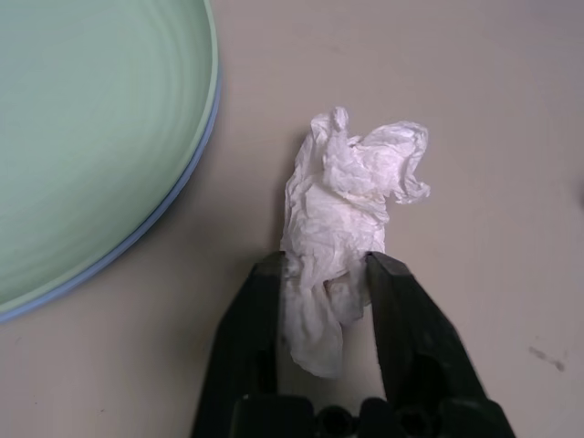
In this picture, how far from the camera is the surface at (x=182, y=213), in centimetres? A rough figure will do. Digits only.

15

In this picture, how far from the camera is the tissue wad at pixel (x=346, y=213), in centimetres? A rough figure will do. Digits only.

12

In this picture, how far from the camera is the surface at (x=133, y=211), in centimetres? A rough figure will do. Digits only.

13

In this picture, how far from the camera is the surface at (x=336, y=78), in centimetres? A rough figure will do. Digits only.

18

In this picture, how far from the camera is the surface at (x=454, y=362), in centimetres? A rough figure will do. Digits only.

7

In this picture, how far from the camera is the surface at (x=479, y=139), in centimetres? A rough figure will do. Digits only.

19

